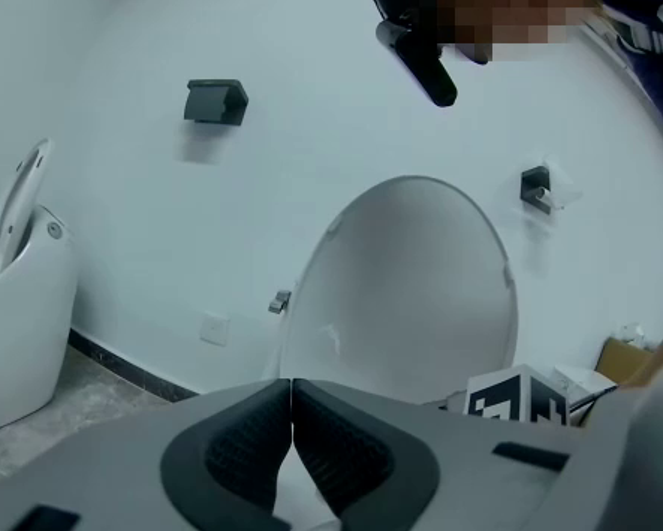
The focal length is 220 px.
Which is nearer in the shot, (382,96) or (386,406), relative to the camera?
(386,406)

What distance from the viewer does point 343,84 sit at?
0.651 meters

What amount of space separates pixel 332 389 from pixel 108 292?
1020 millimetres

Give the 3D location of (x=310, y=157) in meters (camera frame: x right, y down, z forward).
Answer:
(-0.057, -0.331, 0.655)

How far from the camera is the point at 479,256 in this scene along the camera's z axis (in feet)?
1.196

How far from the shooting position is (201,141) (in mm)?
630

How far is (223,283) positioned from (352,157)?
1.836 ft

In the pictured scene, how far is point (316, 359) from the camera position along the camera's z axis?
320mm

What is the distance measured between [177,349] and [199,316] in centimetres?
16.8

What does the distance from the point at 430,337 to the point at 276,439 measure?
32.0cm

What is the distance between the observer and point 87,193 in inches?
23.68

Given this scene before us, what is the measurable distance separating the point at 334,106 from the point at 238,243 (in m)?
0.537

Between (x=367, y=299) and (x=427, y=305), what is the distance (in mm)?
99

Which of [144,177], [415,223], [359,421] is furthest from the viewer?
[144,177]

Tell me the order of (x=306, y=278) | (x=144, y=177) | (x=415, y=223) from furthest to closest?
1. (x=144, y=177)
2. (x=415, y=223)
3. (x=306, y=278)

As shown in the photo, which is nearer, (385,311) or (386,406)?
(386,406)

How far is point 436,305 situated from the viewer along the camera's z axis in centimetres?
35.3

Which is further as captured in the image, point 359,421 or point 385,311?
point 385,311

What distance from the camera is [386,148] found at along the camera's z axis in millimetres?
668

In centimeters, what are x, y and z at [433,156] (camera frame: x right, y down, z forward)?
(33.5, -34.8, 68.0)

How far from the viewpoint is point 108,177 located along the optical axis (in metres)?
0.608

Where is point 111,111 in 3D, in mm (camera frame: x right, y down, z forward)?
(-922, -701, 589)

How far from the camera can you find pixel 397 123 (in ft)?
2.191
